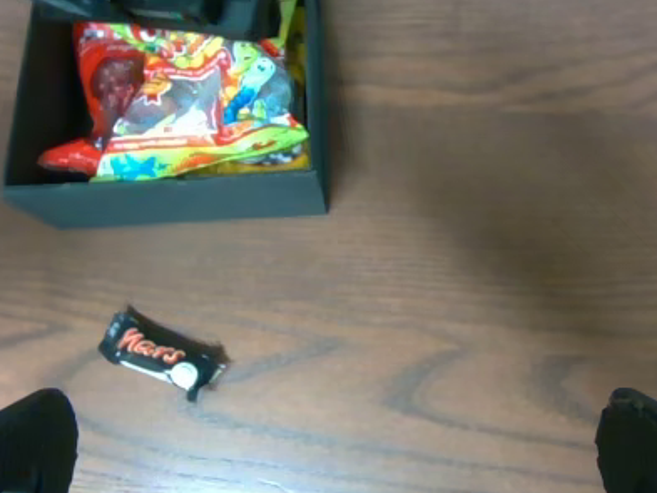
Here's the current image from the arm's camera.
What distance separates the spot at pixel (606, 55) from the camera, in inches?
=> about 16.1in
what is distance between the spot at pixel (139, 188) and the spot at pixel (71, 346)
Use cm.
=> about 13.3cm
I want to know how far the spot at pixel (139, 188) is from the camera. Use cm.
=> about 33.3cm
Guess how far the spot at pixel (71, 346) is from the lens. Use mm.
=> about 381mm
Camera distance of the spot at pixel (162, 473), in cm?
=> about 35.4cm
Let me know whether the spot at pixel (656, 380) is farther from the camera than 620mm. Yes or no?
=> no
